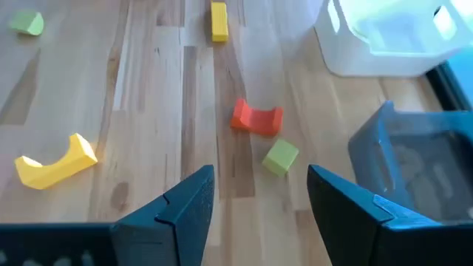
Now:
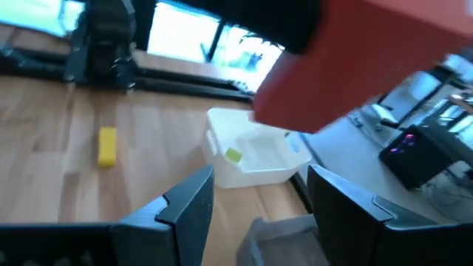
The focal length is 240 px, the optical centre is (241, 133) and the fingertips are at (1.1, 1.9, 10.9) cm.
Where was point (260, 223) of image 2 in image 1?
[389, 110]
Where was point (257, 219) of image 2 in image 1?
[386, 104]
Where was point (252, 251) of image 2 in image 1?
[376, 136]
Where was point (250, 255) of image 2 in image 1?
[372, 140]
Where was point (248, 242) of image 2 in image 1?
[372, 128]
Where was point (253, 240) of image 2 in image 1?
[379, 125]
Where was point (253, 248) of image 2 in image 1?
[379, 133]
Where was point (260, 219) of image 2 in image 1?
[390, 105]
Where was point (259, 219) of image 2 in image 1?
[388, 105]
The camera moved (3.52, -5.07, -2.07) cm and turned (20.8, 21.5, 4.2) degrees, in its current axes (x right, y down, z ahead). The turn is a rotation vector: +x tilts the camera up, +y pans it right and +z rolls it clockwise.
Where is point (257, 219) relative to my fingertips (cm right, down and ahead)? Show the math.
Same point in image 1: (386, 104)
Lens distortion: small
With the camera's turn undone = (386, 104) rotated by (-20.8, -21.5, -4.2) degrees = (283, 185)
Shift in y = 185 - 219 = -34 px
Pixels from centre = 185 - 133 = 52 px
Depth = (focal length × move down - pixels from centre × move ahead) / shift = (240 × (-5.07) - 52 × (-2.07)) / (-34) = (-1216.8 - (-107.64)) / (-34) = -1109.16 / (-34) = 32.6 cm
Right of the camera = (x - centre x) × depth / focal length = (257 - 241) × 32.6 / 240 = 2.2 cm
Down from the camera = (y - centre y) × depth / focal length = (219 - 133) × 32.6 / 240 = 11.7 cm
Offset = (right, down, depth) - fingertips = (2.2, 11.7, 32.6) - (1.1, 1.9, 10.9) = (1.1, 9.8, 21.7) cm
If I closed now, would that point be between the fingertips? no
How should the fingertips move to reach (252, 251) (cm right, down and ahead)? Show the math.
Same point in image 1: (376, 136)
Lens distortion: small
With the camera's turn undone = (376, 136) rotated by (-20.8, -21.5, -4.2) degrees = (281, 216)
Shift in y = 216 - 251 = -35 px
Pixels from centre = 216 - 133 = 83 px
Depth = (focal length × move down - pixels from centre × move ahead) / shift = (240 × (-5.07) - 83 × (-2.07)) / (-35) = (-1216.8 - (-171.81)) / (-35) = -1044.99 / (-35) = 29.9 cm
Right of the camera ≈ 1.4 cm
Down from the camera ≈ 14.9 cm
Offset = (right, down, depth) - fingertips = (1.4, 14.9, 29.9) - (1.1, 1.9, 10.9) = (0.3, 13.0, 19.0) cm
If I closed now, would that point be between the fingertips? no
